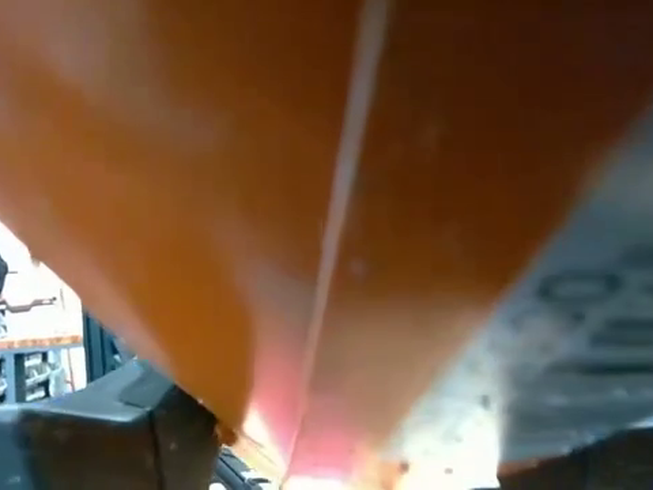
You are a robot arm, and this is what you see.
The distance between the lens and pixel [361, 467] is 76 millimetres.
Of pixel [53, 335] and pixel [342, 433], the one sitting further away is pixel [53, 335].
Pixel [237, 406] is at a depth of 69 millimetres.
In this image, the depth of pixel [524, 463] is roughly 69 millimetres.
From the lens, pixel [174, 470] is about 64 millimetres away.
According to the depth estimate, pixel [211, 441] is 80 millimetres from the camera.
